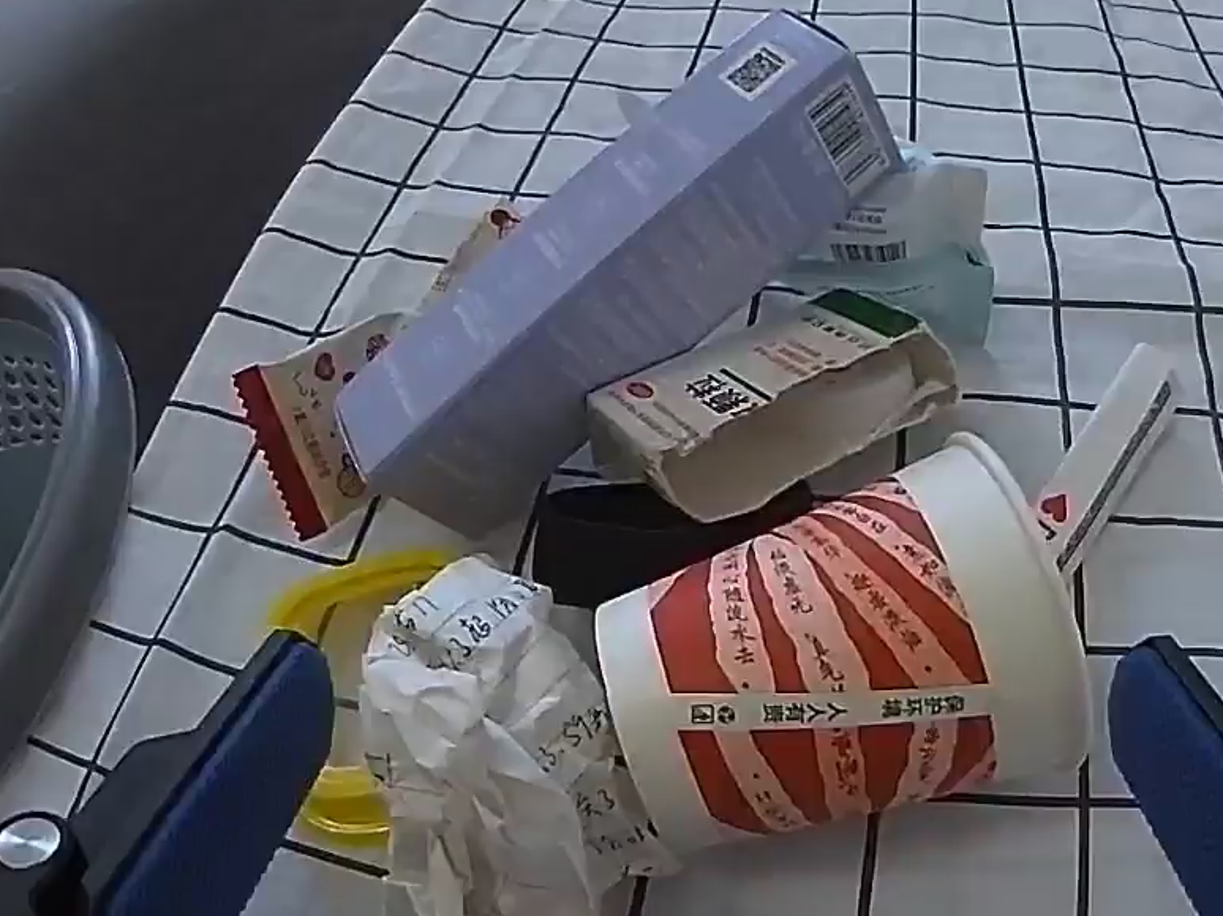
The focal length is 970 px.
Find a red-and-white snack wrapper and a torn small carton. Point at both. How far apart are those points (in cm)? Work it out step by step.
Red-and-white snack wrapper: pixel (321, 420), depth ≈ 24.2 cm
Torn small carton: pixel (771, 405), depth ≈ 21.9 cm
Gap in the image plane ≈ 11.8 cm
Depth gap = 24.2 − 21.9 = 2.3 cm
Straight-line distance = √(gap in the image plane² + depth gap²) = √(11.8² + 2.3²) = 12.0 cm
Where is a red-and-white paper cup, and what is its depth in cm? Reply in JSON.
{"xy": [850, 657], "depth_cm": 15.7}
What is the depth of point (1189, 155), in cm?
34.2
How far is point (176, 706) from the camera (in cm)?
20.6
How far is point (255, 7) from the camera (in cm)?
63.4
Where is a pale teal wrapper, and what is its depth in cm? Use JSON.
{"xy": [929, 247], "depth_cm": 24.9}
